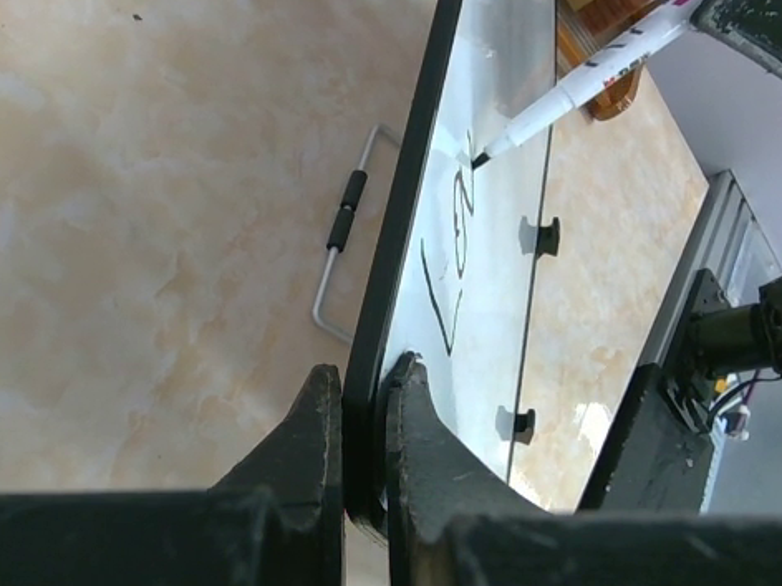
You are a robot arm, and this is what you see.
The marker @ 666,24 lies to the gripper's right.
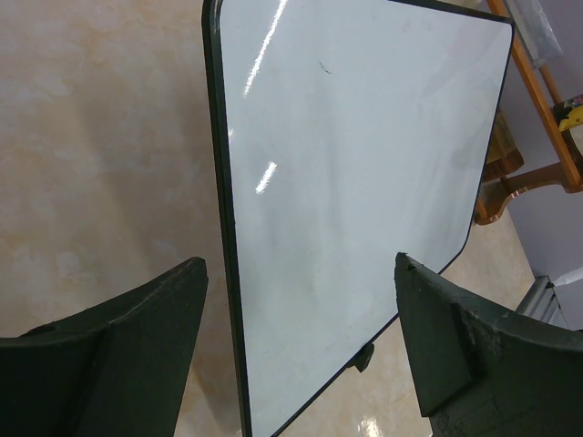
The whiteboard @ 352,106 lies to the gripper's right.
